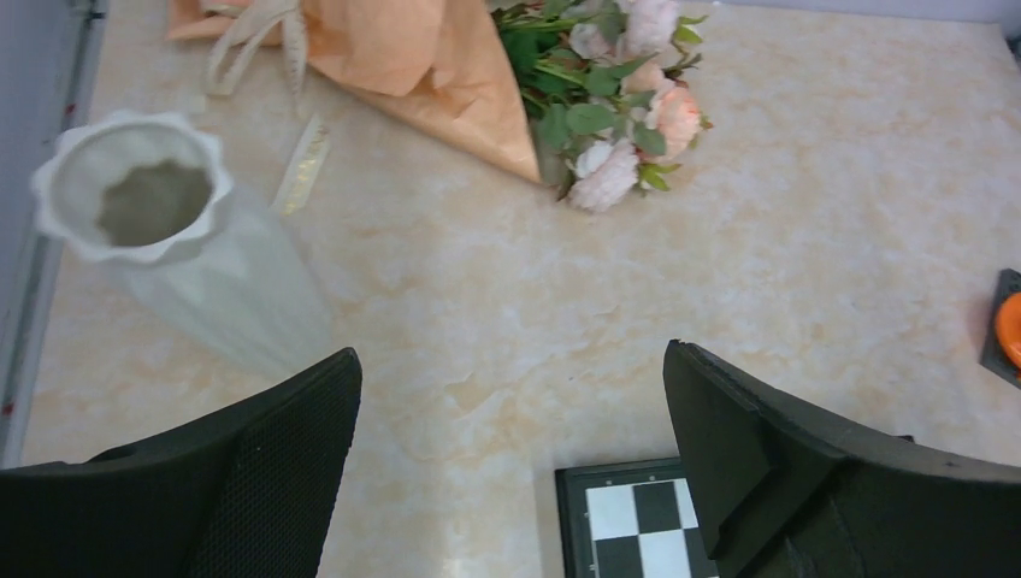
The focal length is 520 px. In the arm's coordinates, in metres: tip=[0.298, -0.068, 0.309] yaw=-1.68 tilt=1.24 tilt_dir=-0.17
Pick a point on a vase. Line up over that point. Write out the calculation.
Vase: at (147, 207)
Going straight down, the gripper lands at: (458, 442)
Offset right in the image ≈ -0.164 m
Offset up in the image ≈ 0.088 m
Image right, in the arm's axes = (cos(yaw), sin(yaw)) = (cos(-1.68), sin(-1.68)) = (-0.109, -0.994)
Image up, in the arm's axes = (-sin(yaw), cos(yaw)) = (0.994, -0.109)
Move = offset right * image right + offset up * image up = -0.164 * (-0.109, -0.994) + 0.088 * (0.994, -0.109) = (0.105, 0.153) m
Target = tip + move = (0.298, -0.068) + (0.105, 0.153) = (0.403, 0.085) m
Length of the move = sqrt(0.105^2 + 0.153^2) = 0.186 m
Lined up before moving (within 0.02 m)? 0.186 >= 0.02, so no
